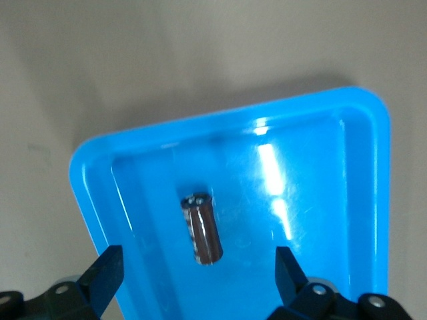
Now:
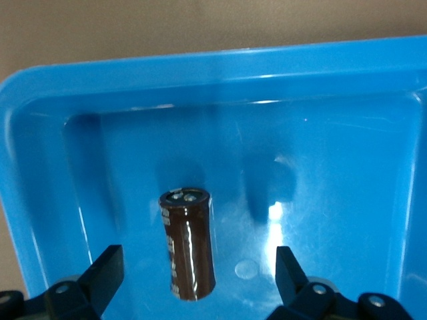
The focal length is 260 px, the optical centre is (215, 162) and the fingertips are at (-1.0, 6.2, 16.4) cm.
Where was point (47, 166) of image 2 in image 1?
[105, 191]
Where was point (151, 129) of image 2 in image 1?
[169, 159]
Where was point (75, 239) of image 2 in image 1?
[125, 229]
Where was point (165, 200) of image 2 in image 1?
[184, 204]
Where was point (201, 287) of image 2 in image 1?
[213, 255]
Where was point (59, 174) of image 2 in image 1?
[112, 194]
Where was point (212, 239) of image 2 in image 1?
[217, 224]
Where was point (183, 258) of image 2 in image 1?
[200, 238]
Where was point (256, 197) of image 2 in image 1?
[243, 194]
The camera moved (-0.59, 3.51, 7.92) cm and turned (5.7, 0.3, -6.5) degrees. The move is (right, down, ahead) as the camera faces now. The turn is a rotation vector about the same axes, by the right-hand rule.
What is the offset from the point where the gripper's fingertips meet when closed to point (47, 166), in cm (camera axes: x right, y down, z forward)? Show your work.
Same point in image 1: (105, 191)
Lens distortion: small
With the camera's turn undone = (105, 191) rotated by (-5.7, -0.3, 6.5) degrees = (98, 205)
Disparity in x = 98 - 47 = 51 px
Pixels from centre = 98 - 215 = -117 px
Depth = (focal length × move right - pixels from centre × move ahead) / disparity = (260 × (-0.59) - (-117) × 7.92) / 51 = (-153.4 - (-926.64)) / 51 = 773.24 / 51 = 15.2 cm
Right of the camera ≈ -10.0 cm
Down from the camera ≈ 0.2 cm
Offset = (right, down, depth) - fingertips = (-10.0, 0.2, 15.2) - (-1.0, 6.2, 16.4) = (-9.0, -6.0, -1.2) cm
Is that point where the fingertips would close? no
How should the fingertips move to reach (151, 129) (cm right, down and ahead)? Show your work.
Same point in image 1: (169, 159)
Lens distortion: small
With the camera's turn undone = (169, 159) rotated by (-5.7, -0.3, 6.5) degrees = (167, 180)
Disparity in y = 180 - 129 = 51 px
Pixels from centre = 180 - 162 = 18 px
Depth = (focal length × move down - pixels from centre × move ahead) / disparity = (260 × 3.51 - 18 × 7.92) / 51 = (912.6 - 142.56) / 51 = 770.04 / 51 = 15.1 cm
Right of the camera = (x - centre x) × depth / focal length = (151 - 215) × 15.1 / 260 = -3.7 cm
Down from the camera = (y - centre y) × depth / focal length = (129 - 162) × 15.1 / 260 = -1.9 cm
Offset = (right, down, depth) - fingertips = (-3.7, -1.9, 15.1) - (-1.0, 6.2, 16.4) = (-2.7, -8.1, -1.3) cm
Is that point where the fingertips would close? no
